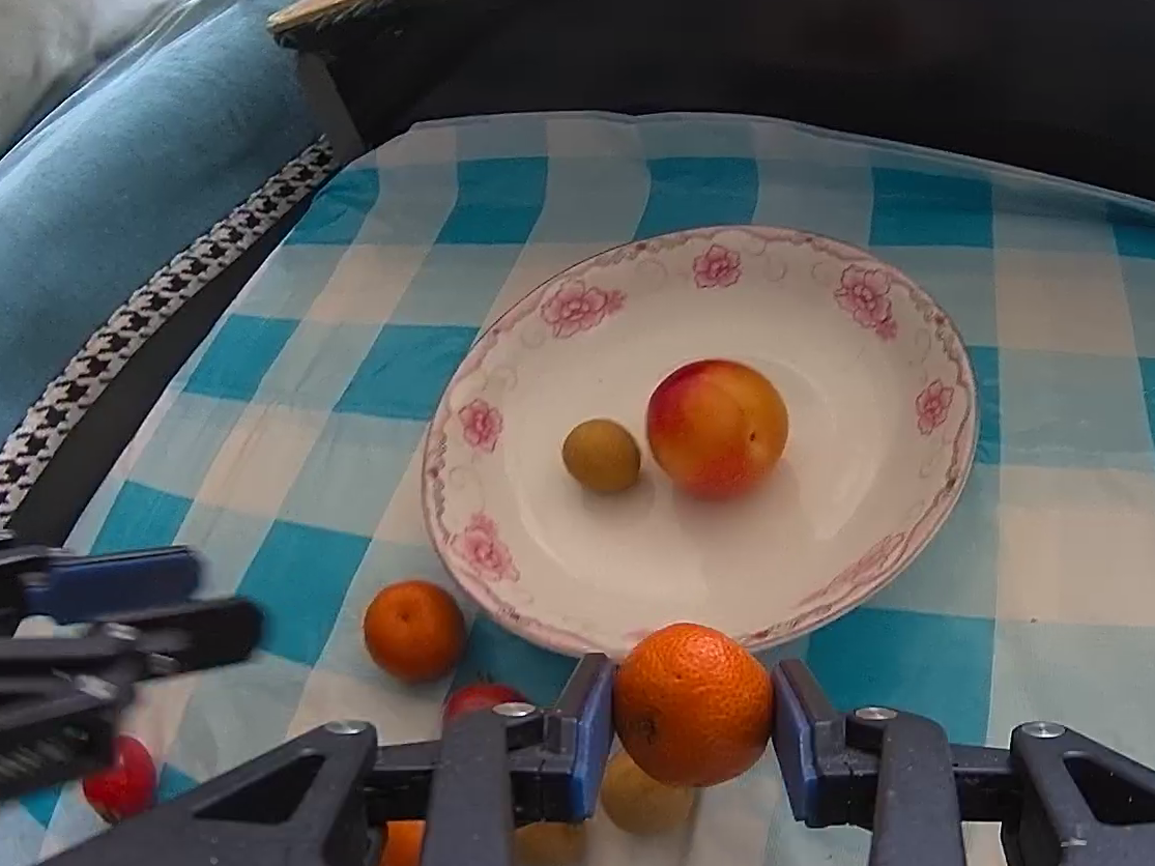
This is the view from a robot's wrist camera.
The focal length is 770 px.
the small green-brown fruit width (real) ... 1.1 in
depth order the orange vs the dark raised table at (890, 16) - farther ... the dark raised table
